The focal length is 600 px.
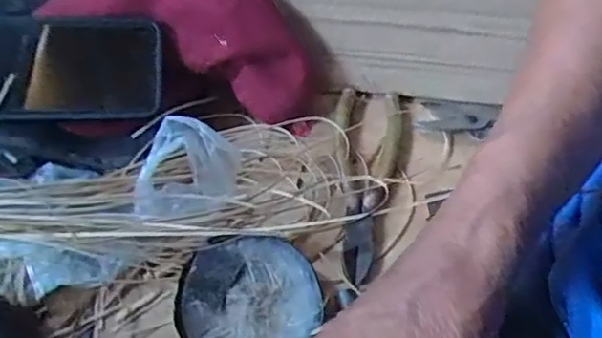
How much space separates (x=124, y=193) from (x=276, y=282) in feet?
0.406

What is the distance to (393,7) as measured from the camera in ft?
1.537

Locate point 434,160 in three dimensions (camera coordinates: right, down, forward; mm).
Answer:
(107, -7, 483)

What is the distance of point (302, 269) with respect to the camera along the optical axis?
16.00 inches

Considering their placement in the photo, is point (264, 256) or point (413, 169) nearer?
point (264, 256)

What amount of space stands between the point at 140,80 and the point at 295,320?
213 millimetres

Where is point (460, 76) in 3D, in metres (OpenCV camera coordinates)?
(0.131, -0.076, 0.496)

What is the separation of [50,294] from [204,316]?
4.34 inches

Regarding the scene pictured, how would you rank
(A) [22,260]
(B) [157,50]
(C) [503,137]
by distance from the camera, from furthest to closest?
1. (B) [157,50]
2. (A) [22,260]
3. (C) [503,137]

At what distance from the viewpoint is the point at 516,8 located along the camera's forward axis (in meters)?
0.458

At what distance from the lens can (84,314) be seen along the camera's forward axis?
0.416m

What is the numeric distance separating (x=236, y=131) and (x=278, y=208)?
0.239ft

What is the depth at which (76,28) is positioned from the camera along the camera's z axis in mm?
433

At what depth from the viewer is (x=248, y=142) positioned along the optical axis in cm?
46.2

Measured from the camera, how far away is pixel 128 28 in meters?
0.449

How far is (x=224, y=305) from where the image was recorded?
1.326 feet

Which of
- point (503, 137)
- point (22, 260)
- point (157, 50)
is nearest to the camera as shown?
point (503, 137)

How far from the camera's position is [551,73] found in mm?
270

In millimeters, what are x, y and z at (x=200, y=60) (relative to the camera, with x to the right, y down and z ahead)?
(-77, -83, 462)

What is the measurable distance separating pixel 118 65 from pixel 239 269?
177 mm

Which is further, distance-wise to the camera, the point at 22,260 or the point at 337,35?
the point at 337,35

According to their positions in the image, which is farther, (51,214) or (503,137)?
(51,214)

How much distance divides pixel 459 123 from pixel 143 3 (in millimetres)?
262
